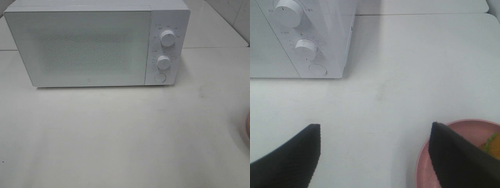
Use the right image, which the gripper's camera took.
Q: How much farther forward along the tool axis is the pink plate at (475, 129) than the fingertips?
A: 7.4 in.
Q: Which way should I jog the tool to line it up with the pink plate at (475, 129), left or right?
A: Right.
